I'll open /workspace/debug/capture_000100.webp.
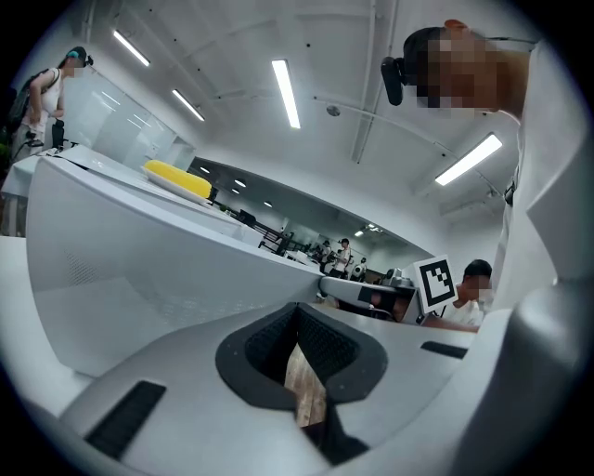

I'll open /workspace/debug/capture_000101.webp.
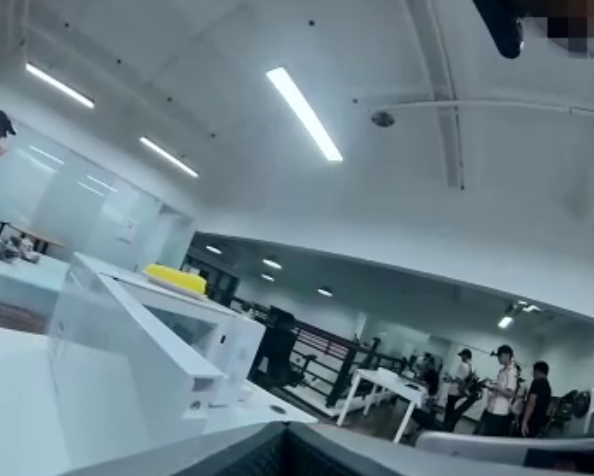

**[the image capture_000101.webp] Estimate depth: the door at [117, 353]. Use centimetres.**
19 centimetres

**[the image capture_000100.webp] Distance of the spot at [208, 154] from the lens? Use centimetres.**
397 centimetres

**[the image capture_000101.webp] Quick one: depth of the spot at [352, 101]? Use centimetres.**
314 centimetres

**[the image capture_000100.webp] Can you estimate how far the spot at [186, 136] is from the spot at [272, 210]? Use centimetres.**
409 centimetres

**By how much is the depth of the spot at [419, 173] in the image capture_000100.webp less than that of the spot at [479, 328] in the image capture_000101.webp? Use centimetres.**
175 centimetres

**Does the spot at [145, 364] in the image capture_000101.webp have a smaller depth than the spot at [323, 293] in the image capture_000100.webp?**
yep

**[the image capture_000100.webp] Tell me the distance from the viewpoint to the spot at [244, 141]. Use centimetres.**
369 centimetres

